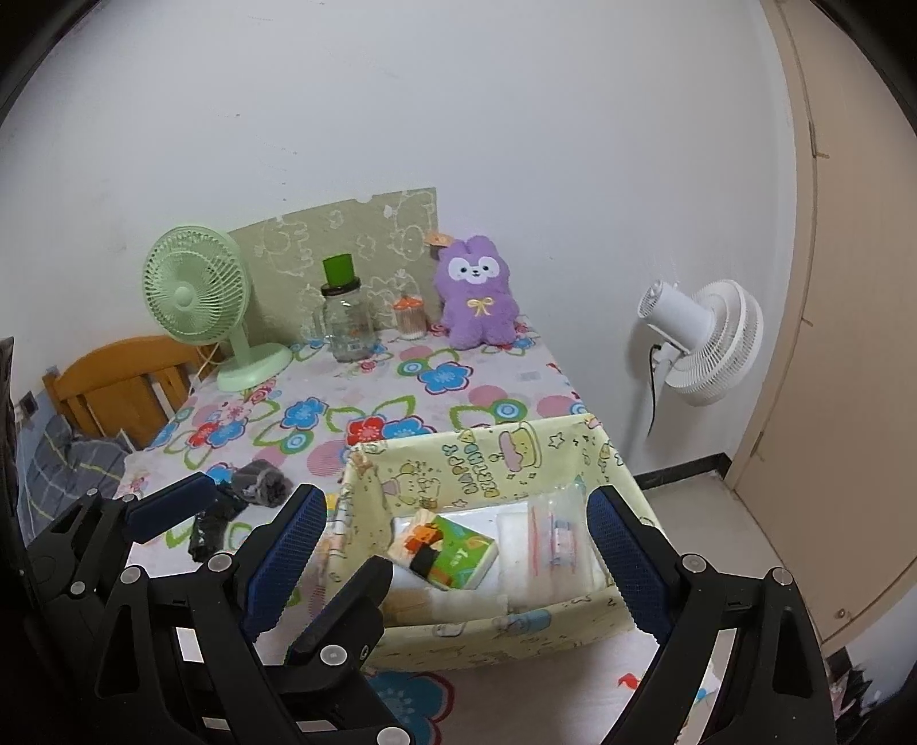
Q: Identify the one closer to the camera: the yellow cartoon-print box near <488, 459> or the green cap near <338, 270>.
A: the yellow cartoon-print box
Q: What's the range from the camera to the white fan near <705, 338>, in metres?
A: 0.568 m
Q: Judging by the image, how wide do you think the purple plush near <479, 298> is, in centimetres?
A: 11.8 cm
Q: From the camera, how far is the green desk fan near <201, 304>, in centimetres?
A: 43.8 cm
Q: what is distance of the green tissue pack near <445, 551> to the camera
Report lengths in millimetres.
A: 246 mm
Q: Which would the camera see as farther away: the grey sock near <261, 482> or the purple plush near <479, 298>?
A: the purple plush
